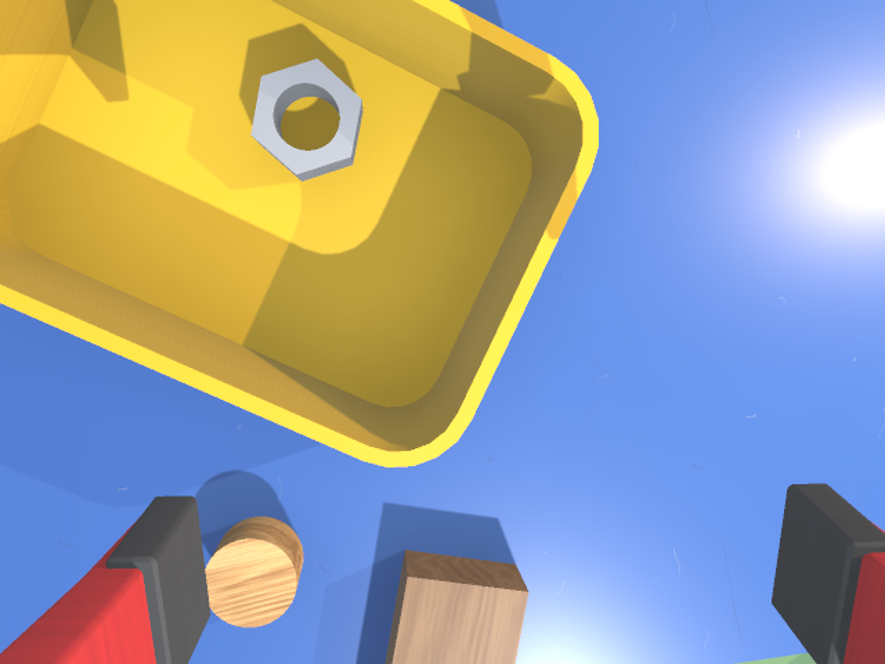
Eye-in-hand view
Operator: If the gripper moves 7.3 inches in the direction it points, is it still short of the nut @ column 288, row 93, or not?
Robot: nope
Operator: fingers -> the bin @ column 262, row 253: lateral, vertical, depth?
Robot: 2.7 inches left, 1.2 inches up and 5.2 inches forward
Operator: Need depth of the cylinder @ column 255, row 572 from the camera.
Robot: 8.9 inches
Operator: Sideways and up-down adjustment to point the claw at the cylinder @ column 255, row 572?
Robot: 2.7 inches left and 2.8 inches down
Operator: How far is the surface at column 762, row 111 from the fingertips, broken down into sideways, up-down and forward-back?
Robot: 4.4 inches right, 3.1 inches up and 6.2 inches forward
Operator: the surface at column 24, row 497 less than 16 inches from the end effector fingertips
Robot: yep
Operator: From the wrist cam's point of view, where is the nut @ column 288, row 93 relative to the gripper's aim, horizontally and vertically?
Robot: 2.2 inches left and 3.3 inches up
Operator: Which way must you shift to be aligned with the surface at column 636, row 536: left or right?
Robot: right
